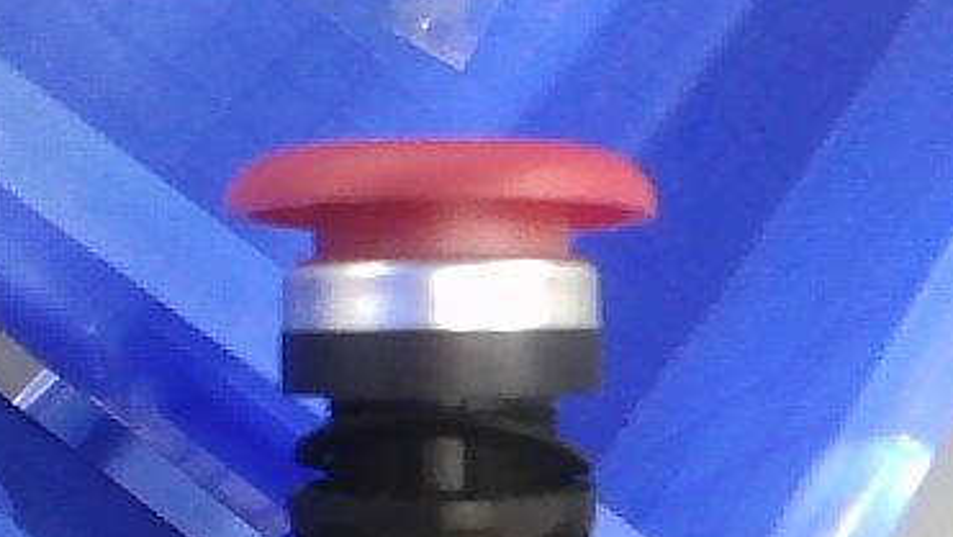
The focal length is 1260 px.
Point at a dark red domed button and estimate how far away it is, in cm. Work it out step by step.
Location: (376, 199)
Edge pixels: (227, 202), (656, 195)
Apparent size = √((656 - 227)² + (202 - 195)²) = 429 px
True size ≈ 3.8 cm
Distance = focal length × true size / apparent size = 1260 × 3.8 / 429 = 11.2 cm
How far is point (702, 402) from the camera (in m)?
0.311
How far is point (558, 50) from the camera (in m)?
0.427
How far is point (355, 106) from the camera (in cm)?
39.2
